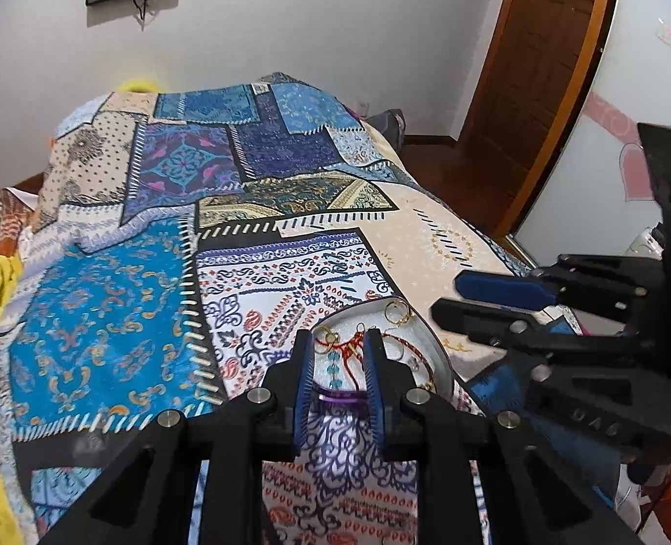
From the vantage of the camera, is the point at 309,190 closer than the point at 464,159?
Yes

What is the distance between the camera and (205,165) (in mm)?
442

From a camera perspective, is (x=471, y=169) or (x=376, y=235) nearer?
(x=376, y=235)

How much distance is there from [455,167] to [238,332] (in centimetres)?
200.9

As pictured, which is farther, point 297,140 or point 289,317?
point 297,140

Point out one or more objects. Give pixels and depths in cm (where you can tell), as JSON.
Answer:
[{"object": "purple bangle", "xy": [338, 395]}, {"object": "patchwork bedspread", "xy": [111, 301], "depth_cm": 21.1}]

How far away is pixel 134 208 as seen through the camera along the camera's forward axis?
0.357 m

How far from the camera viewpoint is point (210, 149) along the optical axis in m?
0.467

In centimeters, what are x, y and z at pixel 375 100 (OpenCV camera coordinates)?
(23.8, -102.9, 157.4)

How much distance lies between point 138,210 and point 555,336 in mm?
465

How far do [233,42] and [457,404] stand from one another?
4.849 feet

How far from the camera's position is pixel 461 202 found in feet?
5.085

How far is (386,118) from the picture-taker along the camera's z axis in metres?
1.458

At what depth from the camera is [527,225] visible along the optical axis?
3.624 ft

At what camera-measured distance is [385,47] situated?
1.302m

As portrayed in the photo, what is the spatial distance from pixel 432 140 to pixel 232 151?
6.305 feet

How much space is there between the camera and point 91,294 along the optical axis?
0.673 feet

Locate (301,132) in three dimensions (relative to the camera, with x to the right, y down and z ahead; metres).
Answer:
(-0.075, -0.304, 0.601)
